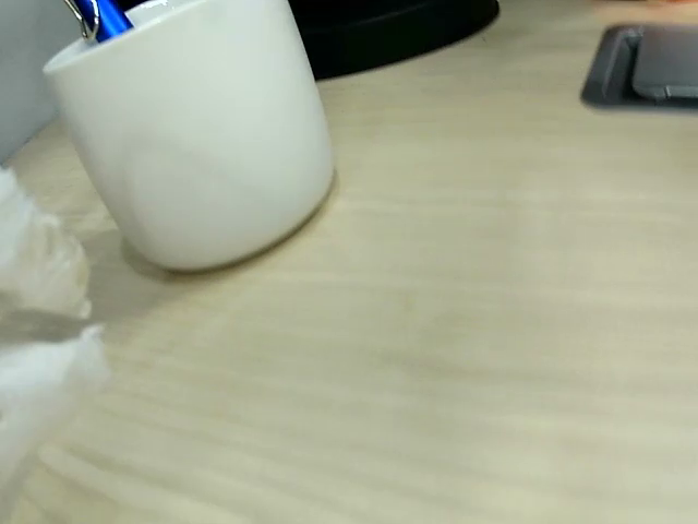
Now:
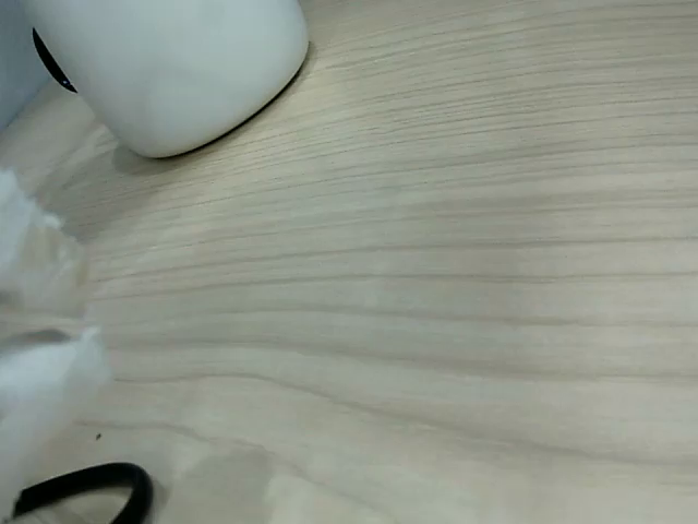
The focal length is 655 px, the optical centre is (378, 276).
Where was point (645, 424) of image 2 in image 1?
out of view
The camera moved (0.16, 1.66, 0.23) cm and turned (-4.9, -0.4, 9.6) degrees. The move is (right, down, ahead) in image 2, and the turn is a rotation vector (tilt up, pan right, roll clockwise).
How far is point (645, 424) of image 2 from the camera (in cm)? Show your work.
In image 1: out of view, so can't triangulate
Depth by eye ≈ 8.6 cm
